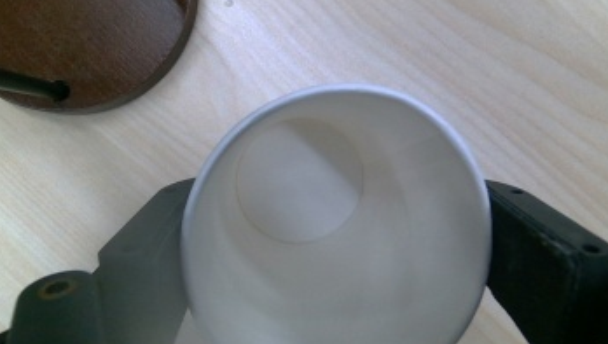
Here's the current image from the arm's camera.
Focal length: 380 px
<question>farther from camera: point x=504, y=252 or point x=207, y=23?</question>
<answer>That would be point x=207, y=23.</answer>
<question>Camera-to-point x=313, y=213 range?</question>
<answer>6.5in.</answer>
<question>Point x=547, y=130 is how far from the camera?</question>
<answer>About 6.6in.</answer>
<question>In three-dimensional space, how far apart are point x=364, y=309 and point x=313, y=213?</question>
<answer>2.6in or so.</answer>
